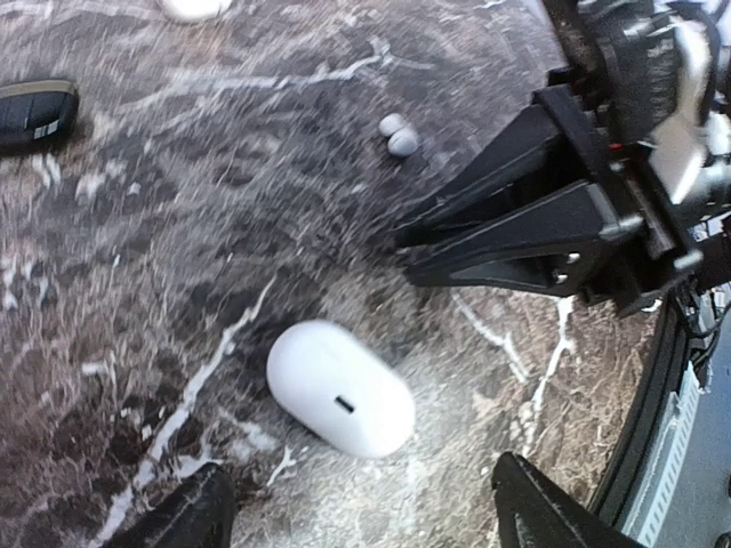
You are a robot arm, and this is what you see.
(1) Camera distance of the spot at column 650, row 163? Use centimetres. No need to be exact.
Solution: roughly 12 cm
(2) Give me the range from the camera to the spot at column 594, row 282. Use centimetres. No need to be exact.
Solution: roughly 15 cm
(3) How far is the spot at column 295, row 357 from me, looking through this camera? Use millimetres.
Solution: roughly 143 mm
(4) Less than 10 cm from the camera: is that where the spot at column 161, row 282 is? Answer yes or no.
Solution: no
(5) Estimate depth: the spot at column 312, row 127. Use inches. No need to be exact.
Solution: roughly 8 in
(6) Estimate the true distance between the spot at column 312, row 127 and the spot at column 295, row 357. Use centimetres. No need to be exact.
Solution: roughly 13 cm
